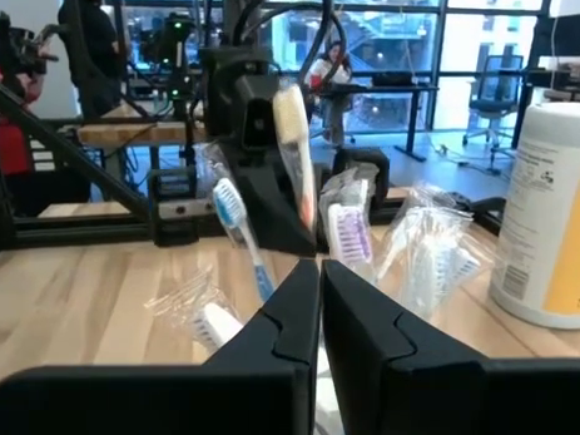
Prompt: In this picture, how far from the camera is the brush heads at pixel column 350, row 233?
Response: 0.6 feet

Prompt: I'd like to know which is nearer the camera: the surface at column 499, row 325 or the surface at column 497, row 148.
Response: The surface at column 499, row 325

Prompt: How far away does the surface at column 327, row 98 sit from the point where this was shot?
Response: 13.4 feet

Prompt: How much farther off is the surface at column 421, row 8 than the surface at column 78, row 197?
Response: 9.0 feet

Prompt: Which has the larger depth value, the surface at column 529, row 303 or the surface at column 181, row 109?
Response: The surface at column 181, row 109

